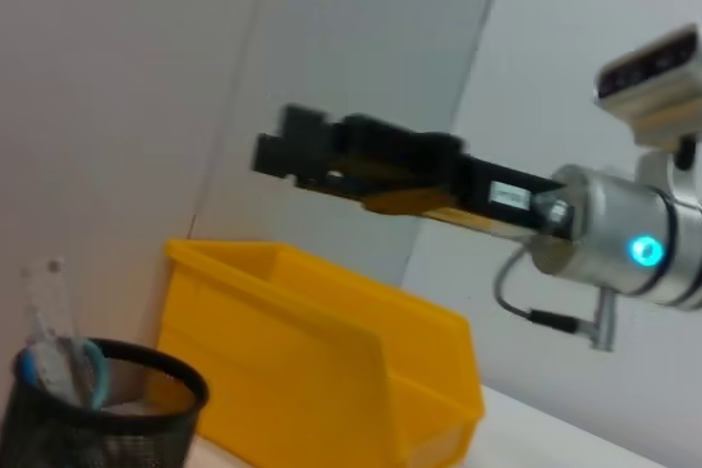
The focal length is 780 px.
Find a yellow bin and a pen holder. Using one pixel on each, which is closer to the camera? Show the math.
Yellow bin: at (344, 380), depth: about 47.5 cm
Pen holder: at (123, 450), depth: about 31.0 cm
Compare the depths: 31.0 < 47.5
Closer: pen holder
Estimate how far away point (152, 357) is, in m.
0.380
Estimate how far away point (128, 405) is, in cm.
37.8
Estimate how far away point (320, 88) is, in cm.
66.3
